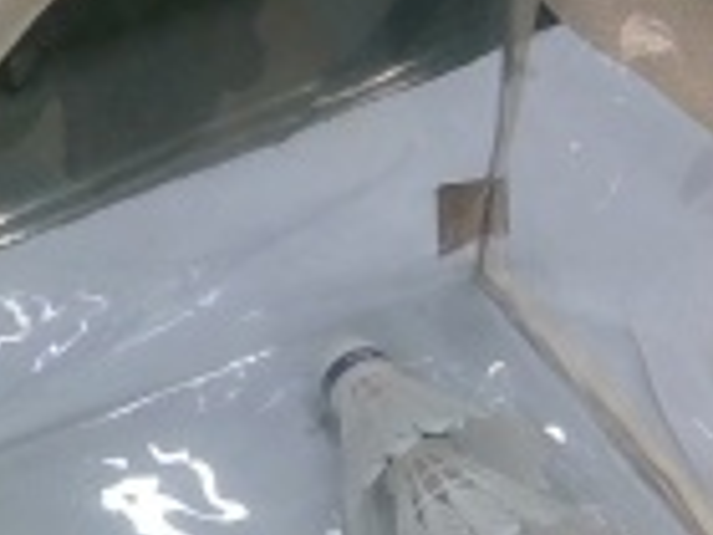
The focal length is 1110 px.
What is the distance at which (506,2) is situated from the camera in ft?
1.05

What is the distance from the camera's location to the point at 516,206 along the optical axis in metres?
0.45

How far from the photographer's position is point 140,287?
417 millimetres

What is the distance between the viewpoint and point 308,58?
1.067ft

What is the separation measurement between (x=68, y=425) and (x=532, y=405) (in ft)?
0.52

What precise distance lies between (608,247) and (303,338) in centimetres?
12.1

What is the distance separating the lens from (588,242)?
1.428ft

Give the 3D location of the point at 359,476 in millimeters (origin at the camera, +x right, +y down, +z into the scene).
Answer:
(0, 64, 339)

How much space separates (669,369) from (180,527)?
17.3cm

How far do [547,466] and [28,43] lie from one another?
215mm

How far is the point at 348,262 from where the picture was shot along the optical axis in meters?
0.42

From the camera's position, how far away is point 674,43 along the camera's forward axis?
26.3 centimetres

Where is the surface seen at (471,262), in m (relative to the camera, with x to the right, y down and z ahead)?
(0.040, -0.001, 0.422)

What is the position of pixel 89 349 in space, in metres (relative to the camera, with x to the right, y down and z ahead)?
(-0.099, 0.030, 0.398)

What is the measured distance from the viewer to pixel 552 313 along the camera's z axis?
0.41m

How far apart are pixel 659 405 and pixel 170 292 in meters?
0.17

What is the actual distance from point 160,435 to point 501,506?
0.411ft

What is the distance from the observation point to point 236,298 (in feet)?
1.36
